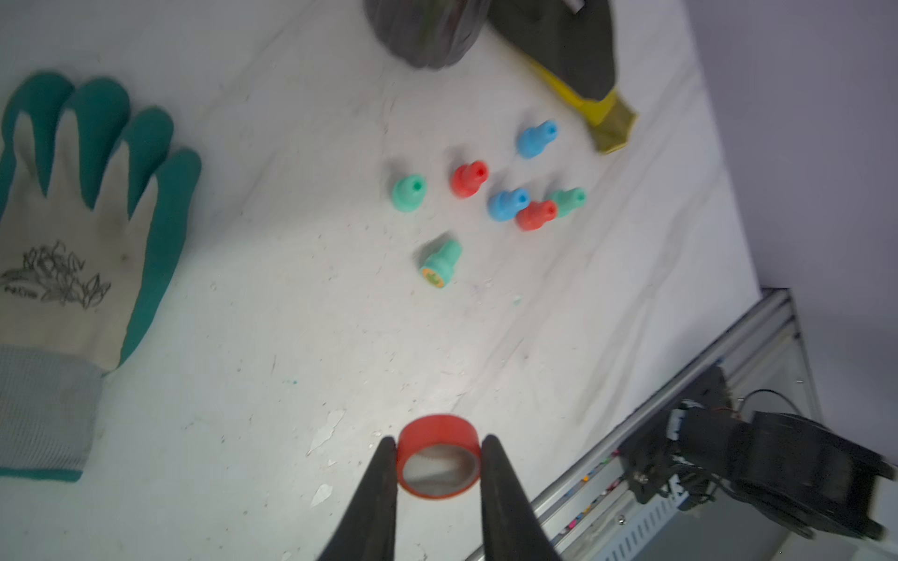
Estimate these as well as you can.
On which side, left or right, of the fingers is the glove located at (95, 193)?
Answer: left
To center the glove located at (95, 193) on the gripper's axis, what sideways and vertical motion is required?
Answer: 210 mm to the left, 44 mm up
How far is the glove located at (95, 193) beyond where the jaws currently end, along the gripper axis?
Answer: 129 mm
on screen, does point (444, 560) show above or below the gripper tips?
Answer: below
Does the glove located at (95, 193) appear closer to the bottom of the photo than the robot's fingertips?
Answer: no
